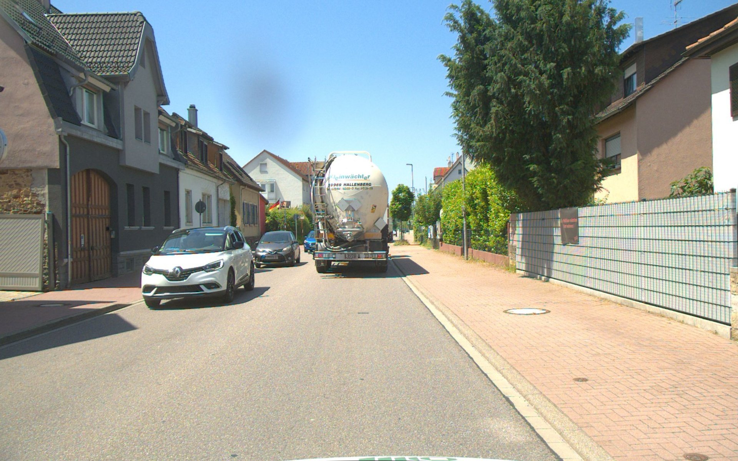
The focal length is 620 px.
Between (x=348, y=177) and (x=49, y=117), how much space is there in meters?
8.69

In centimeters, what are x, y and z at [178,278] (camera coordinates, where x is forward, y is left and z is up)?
(1299, 410, -103)

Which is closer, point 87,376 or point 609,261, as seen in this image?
point 87,376

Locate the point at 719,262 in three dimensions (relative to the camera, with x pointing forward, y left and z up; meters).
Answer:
(8.28, -4.59, -0.45)

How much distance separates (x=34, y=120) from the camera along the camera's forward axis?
57.3ft

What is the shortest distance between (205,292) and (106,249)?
10.1 meters

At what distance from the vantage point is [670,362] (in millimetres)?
6534

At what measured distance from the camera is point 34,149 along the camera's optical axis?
17534mm

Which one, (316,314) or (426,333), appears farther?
(316,314)

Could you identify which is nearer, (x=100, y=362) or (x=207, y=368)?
(x=207, y=368)

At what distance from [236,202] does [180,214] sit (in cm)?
1625

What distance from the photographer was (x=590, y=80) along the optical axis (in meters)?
14.4

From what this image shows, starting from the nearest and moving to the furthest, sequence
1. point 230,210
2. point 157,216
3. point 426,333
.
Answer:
point 426,333, point 157,216, point 230,210

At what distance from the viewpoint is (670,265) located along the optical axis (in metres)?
9.62

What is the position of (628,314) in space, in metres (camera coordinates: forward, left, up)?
(9.80, -4.00, -1.33)

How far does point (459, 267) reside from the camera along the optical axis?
22.3m

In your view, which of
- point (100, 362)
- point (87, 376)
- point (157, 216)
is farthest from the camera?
point (157, 216)

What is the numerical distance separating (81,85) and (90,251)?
16.4ft

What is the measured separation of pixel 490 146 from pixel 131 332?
9612 mm

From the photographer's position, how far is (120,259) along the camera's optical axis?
864 inches

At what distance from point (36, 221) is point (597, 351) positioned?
15.8 metres

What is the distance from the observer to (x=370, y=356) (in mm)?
7541

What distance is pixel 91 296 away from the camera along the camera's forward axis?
1603 centimetres
